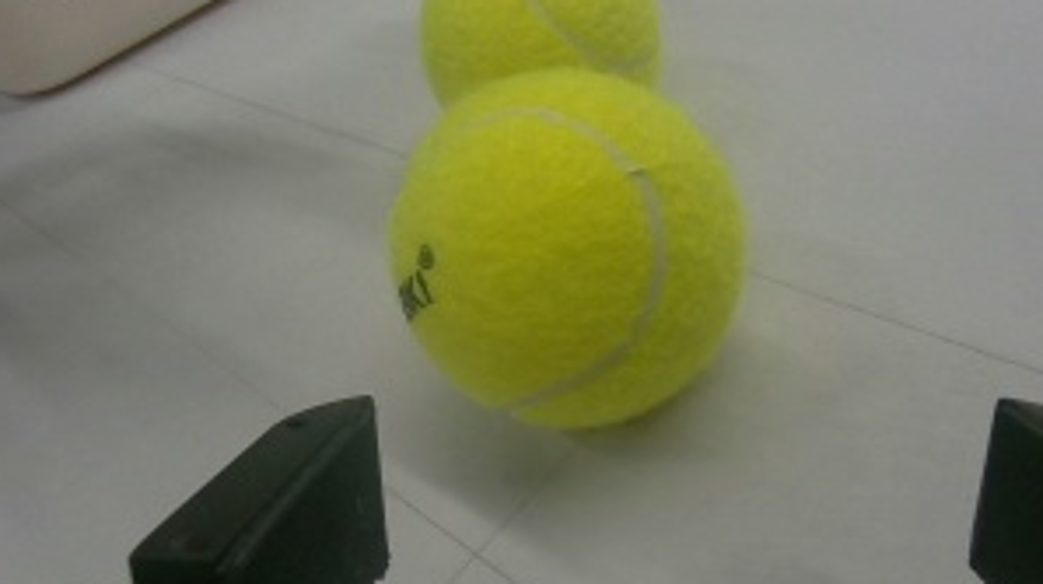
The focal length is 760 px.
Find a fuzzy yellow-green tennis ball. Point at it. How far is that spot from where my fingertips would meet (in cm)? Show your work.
Where the fingertips would meet: at (667, 460), depth ≈ 11.2 cm
Fuzzy yellow-green tennis ball: at (565, 215), depth ≈ 11.6 cm
Ahead = object depth - fingertip depth = 11.6 - 11.2 = 0.4 cm
Right of the fingertips ≈ -1.5 cm
Down from the fingertips ≈ -3.7 cm
Total distance = √(ahead² + right² + down²) = √(0.4² + (-1.5)² + (-3.7)²) = 4.0 cm
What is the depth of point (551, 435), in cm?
16.4
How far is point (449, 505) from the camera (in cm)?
15.8
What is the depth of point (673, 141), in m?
0.122
